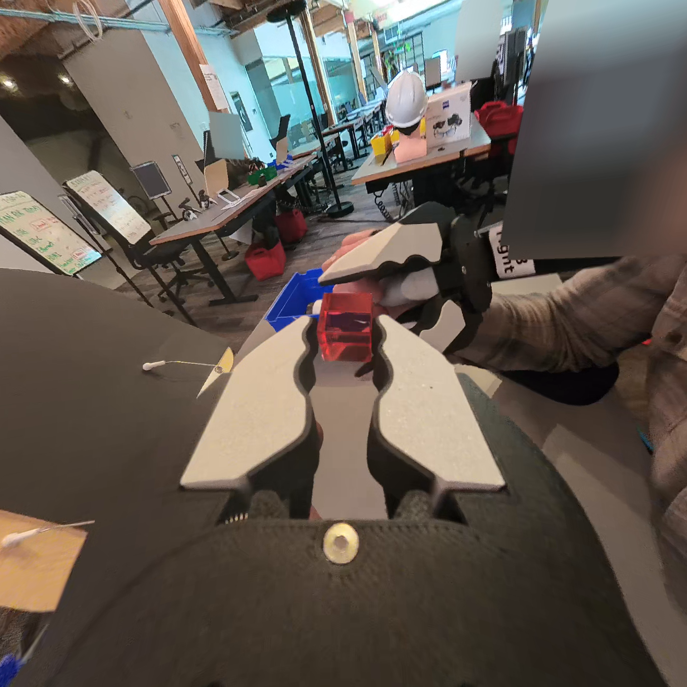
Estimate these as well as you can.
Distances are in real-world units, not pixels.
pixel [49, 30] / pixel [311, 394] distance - 771.0 centimetres.
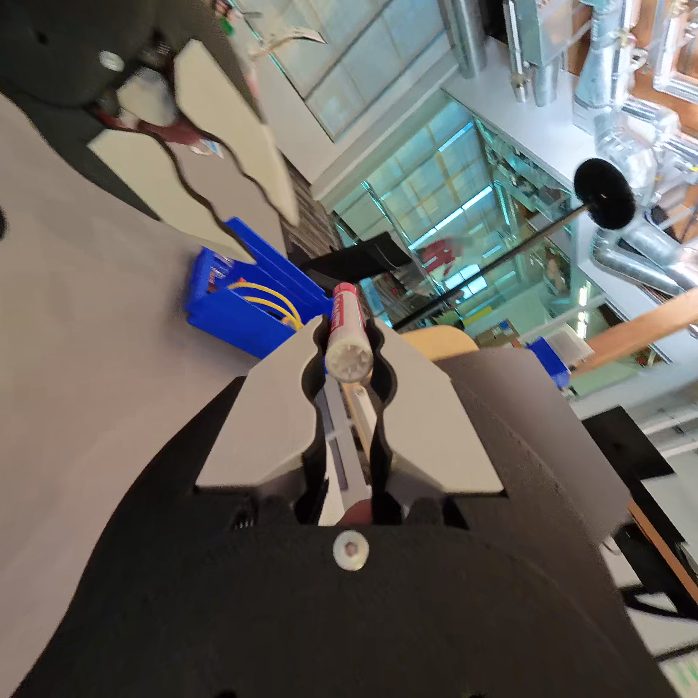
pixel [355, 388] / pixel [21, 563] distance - 31.4 centimetres.
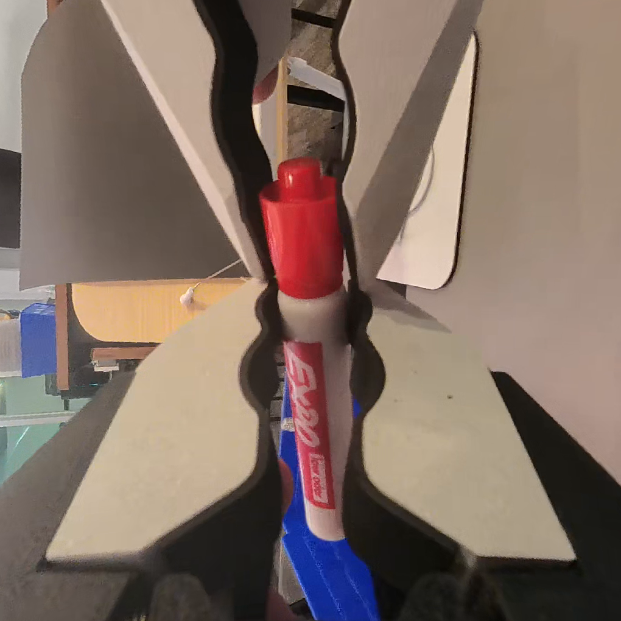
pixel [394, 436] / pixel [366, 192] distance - 4.6 centimetres.
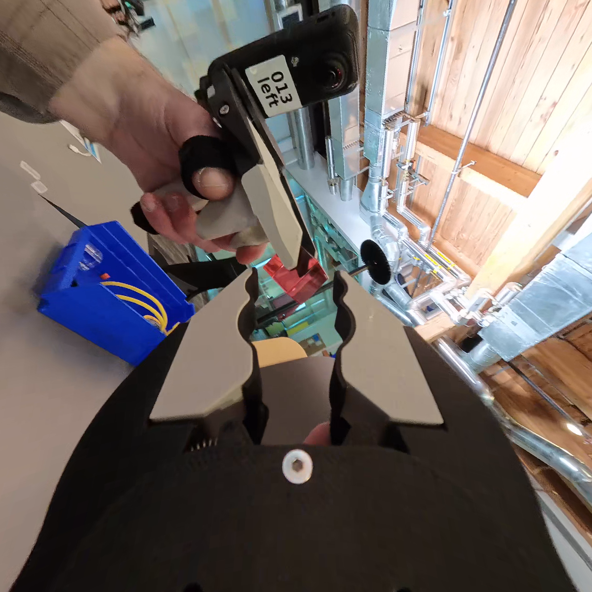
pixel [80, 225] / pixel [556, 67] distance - 292.9 centimetres.
